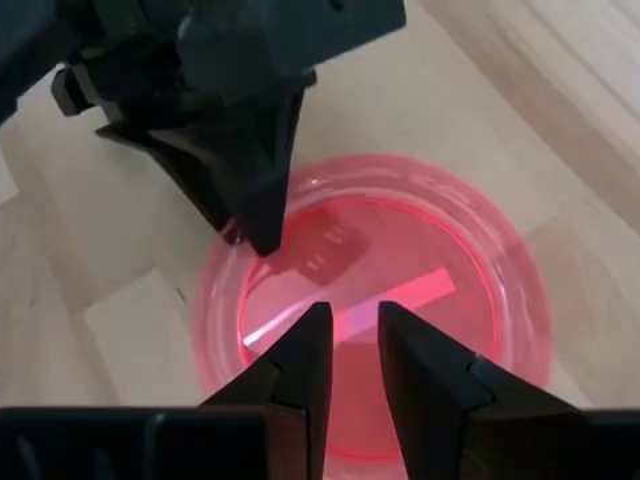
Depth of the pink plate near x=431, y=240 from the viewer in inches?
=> 8.3 inches.
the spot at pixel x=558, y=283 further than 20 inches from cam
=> No.
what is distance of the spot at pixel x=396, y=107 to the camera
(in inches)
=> 9.1 inches.
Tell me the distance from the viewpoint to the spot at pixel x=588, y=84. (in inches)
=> 9.0 inches.
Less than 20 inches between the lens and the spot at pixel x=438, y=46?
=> Yes.
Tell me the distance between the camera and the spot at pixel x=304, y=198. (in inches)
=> 8.7 inches.
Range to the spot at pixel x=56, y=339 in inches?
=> 8.2 inches.
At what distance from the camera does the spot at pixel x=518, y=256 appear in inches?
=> 8.0 inches.
